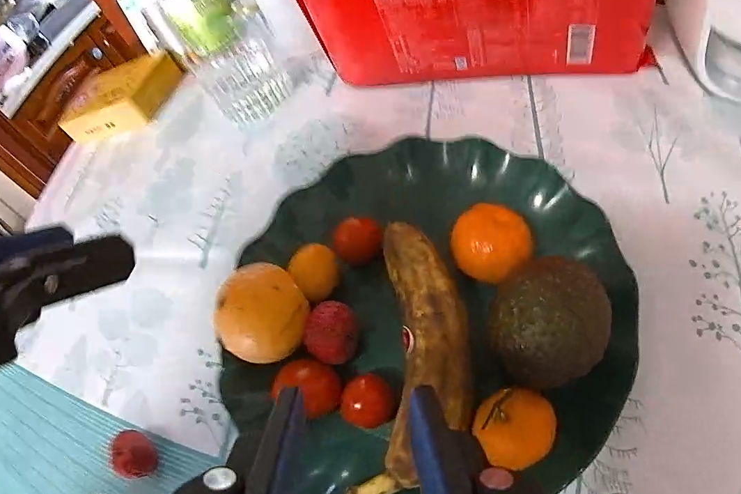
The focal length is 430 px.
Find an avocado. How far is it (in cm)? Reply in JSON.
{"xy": [549, 314], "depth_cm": 16.5}
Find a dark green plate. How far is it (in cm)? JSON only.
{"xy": [421, 182], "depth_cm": 27.1}
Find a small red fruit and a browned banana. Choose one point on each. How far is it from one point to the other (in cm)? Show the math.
Small red fruit: pixel (320, 387), depth ≈ 21.7 cm
Browned banana: pixel (432, 311), depth ≈ 20.3 cm
Difference across the image ≈ 6.8 cm
Depth difference = 21.7 − 20.3 = 1.4 cm
Total distance = √(difference across the image² + depth difference²) = √(6.8² + 1.4²) = 6.9 cm
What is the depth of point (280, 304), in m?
0.22
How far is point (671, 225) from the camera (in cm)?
21.8
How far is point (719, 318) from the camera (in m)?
0.18
